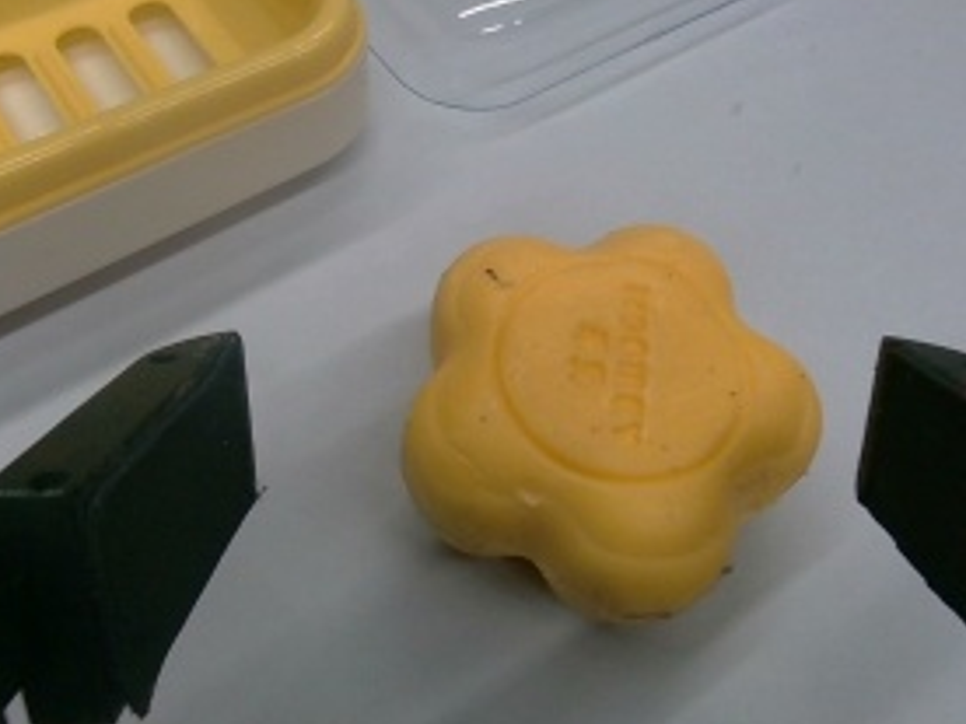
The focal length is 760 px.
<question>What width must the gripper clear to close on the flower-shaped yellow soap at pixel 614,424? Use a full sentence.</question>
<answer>From the image, the width of the flower-shaped yellow soap at pixel 614,424 is estimated at 5.8 cm.</answer>
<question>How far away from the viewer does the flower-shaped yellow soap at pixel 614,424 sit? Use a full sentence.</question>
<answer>From the viewpoint of this photo, the flower-shaped yellow soap at pixel 614,424 is 10.6 cm away.</answer>
